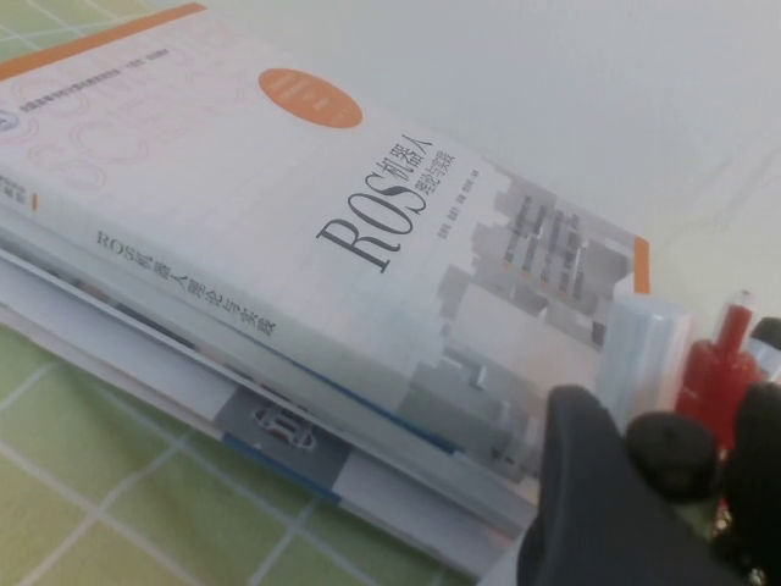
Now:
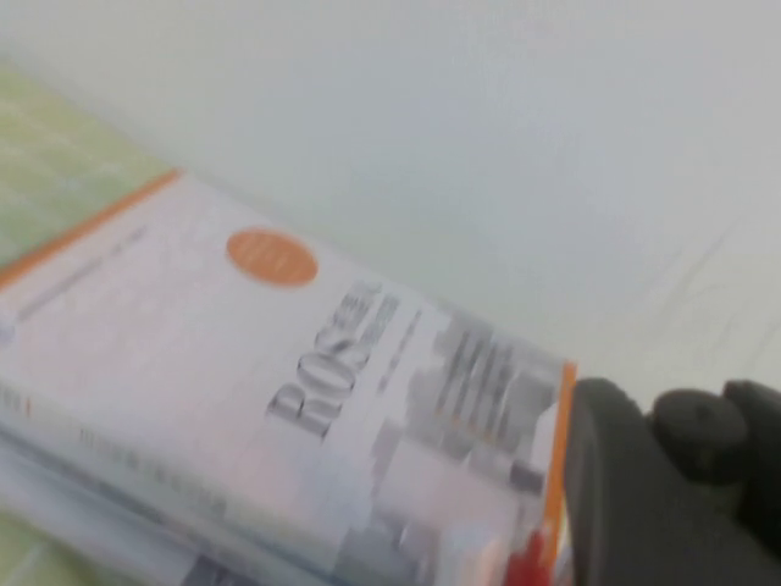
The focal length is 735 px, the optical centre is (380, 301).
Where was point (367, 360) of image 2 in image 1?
[424, 208]
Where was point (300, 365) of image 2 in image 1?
[350, 203]
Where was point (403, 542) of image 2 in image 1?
[482, 381]
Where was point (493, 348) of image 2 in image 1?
[558, 215]
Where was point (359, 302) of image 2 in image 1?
[410, 152]
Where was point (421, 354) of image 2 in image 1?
[482, 210]
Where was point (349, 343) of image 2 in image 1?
[403, 190]
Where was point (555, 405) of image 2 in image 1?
[631, 276]
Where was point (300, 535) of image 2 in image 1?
[362, 367]
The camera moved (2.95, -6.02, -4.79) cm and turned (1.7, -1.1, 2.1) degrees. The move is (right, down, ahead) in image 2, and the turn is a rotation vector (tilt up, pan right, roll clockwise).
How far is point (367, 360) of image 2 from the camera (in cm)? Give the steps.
Match in image 1: (424, 208)
Lens distortion: small
Without the rotation = (424, 208) rotated by (-1.7, 1.1, -2.1) degrees = (435, 228)
Disparity in y = 228 − 360 = -132 px
Pixels from centre = 228 − 301 = -73 px
Depth = (focal length × move down − pixels from centre × move ahead) / disparity = (735 × (-6.02) − (-73) × (-4.79)) / (-132) = (-4424.7 − 349.67) / (-132) = -4774.37 / (-132) = 36.2 cm
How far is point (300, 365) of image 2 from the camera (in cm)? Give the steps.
Match in image 1: (350, 203)
Lens distortion: small
Without the rotation = (350, 203) rotated by (-1.7, 1.1, -2.1) degrees = (361, 226)
Disparity in y = 226 − 365 = -139 px
Pixels from centre = 226 − 301 = -75 px
Depth = (focal length × move down − pixels from centre × move ahead) / disparity = (735 × (-6.02) − (-75) × (-4.79)) / (-139) = (-4424.7 − 359.25) / (-139) = -4783.95 / (-139) = 34.4 cm
